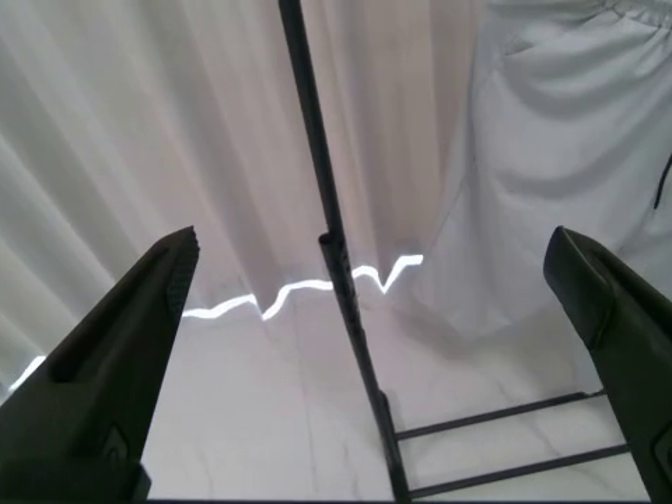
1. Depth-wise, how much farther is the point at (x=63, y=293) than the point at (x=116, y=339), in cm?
124.2 cm
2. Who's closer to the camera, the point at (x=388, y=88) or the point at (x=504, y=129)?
the point at (x=504, y=129)
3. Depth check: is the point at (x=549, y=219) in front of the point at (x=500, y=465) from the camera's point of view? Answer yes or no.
yes
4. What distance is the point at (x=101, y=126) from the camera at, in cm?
109.4 cm
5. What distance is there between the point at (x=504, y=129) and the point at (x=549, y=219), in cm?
14.9 cm
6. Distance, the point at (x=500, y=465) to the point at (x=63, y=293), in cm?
130.0 cm
